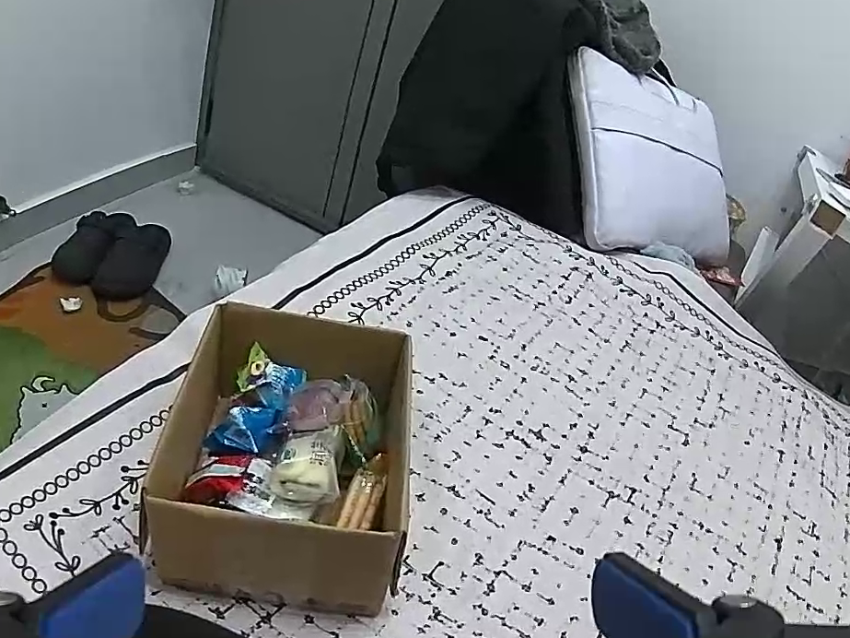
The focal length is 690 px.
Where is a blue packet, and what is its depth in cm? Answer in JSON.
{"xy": [247, 431], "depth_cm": 49.8}
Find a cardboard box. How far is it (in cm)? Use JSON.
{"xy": [221, 551], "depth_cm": 39.1}
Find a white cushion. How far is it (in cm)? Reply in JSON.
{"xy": [646, 139], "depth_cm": 87.0}
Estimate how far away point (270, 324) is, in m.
0.52
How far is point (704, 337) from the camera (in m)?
0.78
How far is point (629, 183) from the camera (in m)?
0.85
